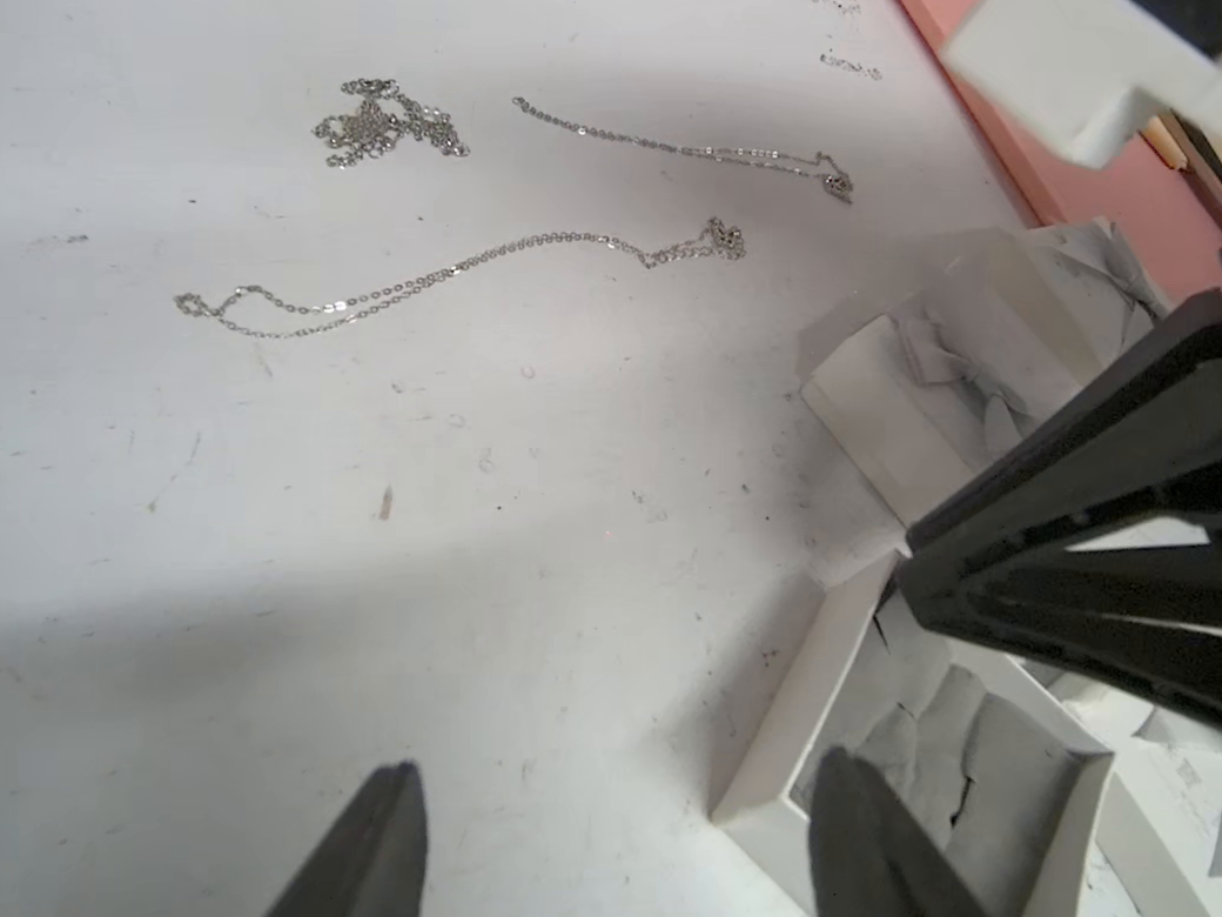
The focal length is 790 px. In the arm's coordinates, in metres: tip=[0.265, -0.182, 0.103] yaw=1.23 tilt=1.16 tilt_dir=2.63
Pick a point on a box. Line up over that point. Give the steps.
Box: at (789, 707)
Where the gripper would land: (452, 884)
Error right in the image ≈ 0.078 m
Error up in the image ≈ 0.037 m
Image right, in the arm's axes = (cos(yaw), sin(yaw)) = (cos(1.23), sin(1.23)) = (0.334, 0.942)
Image up, in the arm's axes = (-sin(yaw), cos(yaw)) = (-0.942, 0.334)
Move = error right · image right + error up · image up = 0.078 · (0.334, 0.942) + 0.037 · (-0.942, 0.334) = (-0.009, 0.086) m
Target = tip + move = (0.265, -0.182) + (-0.009, 0.086) = (0.256, -0.096) m
Distance to move = √((-0.009)² + 0.086²) = 0.086 m
Lined up before the move (within 0.02 m)? 0.086 ≥ 0.02, so no
